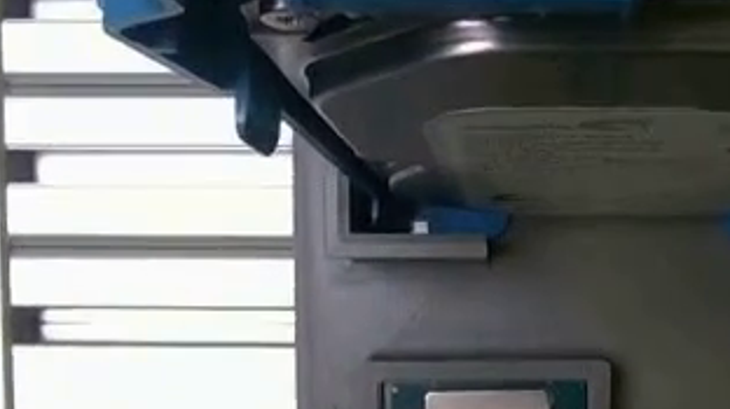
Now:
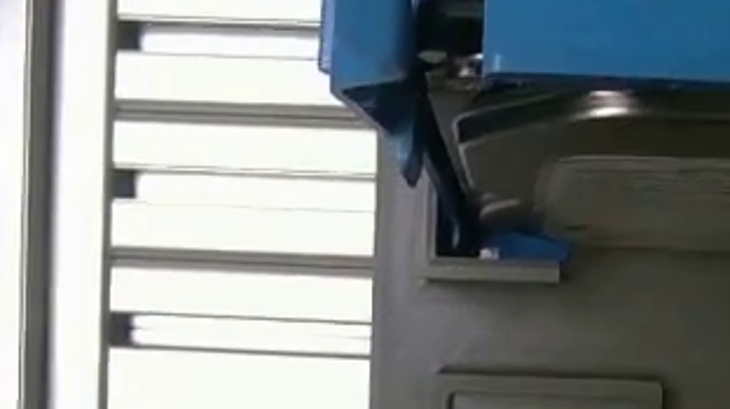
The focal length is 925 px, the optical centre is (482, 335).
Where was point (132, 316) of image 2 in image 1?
[39, 310]
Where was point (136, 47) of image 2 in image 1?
[26, 15]
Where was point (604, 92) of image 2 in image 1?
[465, 22]
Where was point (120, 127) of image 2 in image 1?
[11, 104]
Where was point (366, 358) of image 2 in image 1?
[291, 346]
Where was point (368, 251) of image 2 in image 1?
[288, 230]
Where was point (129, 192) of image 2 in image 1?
[29, 176]
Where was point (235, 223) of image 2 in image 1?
[143, 205]
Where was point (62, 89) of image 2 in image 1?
out of view
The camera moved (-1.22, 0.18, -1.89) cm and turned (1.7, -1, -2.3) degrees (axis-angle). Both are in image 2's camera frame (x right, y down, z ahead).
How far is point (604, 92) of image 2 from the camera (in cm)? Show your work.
Same point in image 1: (465, 22)
Lens distortion: small
Corrected for the turn = (465, 22) rotated by (-1.7, 1, 2.3) degrees = (493, 52)
Parallax in x = 493 − 604 = -111 px
Pixels from centre = 493 − 482 = 11 px
Depth = (focal length × move right − pixels from centre × move ahead) ÷ parallax = (925 × (-1.22) − 11 × (-1.89)) ÷ (-111) = (-1128.5 − (-20.79)) ÷ (-111) = -1107.71 ÷ (-111) = 10.0 cm
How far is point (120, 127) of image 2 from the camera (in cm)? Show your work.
Same point in image 1: (11, 104)
Lens distortion: small
Corrected for the turn = (11, 104) rotated by (-1.7, 1, 2.3) degrees = (43, 117)
Parallax in x = 43 − 120 = -77 px
Pixels from centre = 43 − 482 = -439 px
Depth = (focal length × move right − pixels from centre × move ahead) ÷ parallax = (925 × (-1.22) − (-439) × (-1.89)) ÷ (-77) = (-1128.5 − 829.71) ÷ (-77) = -1958.21 ÷ (-77) = 25.4 cm
